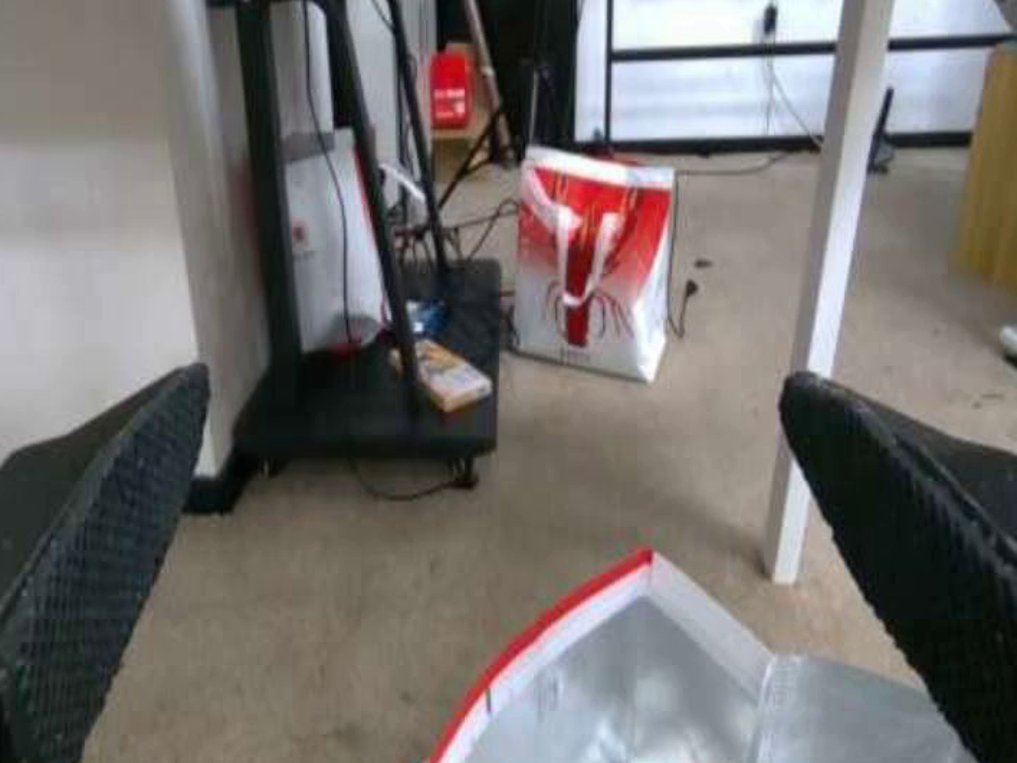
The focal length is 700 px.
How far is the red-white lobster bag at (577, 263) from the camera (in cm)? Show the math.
True size ≈ 27.2 cm
Endpoints: (519, 260), (667, 268)
Apparent size = √((667 − 519)² + (268 − 260)²) = 148 px
Distance = focal length × true size / apparent size = 700 × 27.2 / 148 = 128.6 cm
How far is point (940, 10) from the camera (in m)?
2.57
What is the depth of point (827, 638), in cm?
78.9
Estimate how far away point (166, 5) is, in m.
0.86
